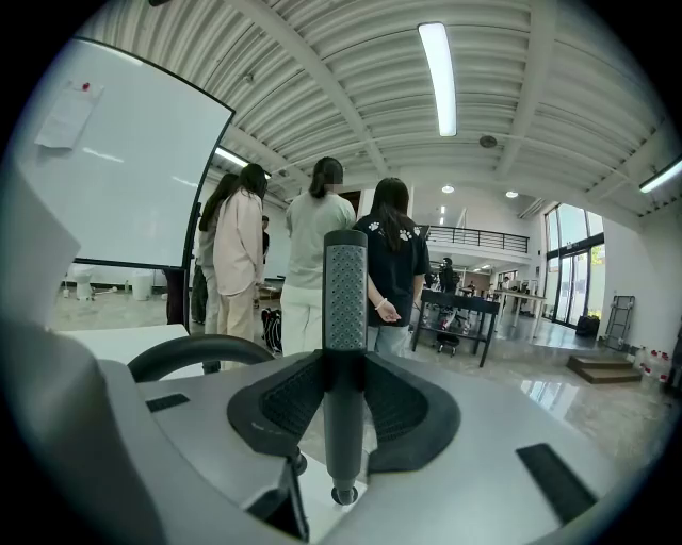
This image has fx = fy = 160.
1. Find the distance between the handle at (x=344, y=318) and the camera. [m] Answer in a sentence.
The depth is 0.1 meters.
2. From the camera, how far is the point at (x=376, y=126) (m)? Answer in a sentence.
The camera is 1.6 meters from the point at (x=376, y=126).
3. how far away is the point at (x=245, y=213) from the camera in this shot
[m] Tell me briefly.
Roughly 0.8 meters from the viewpoint.
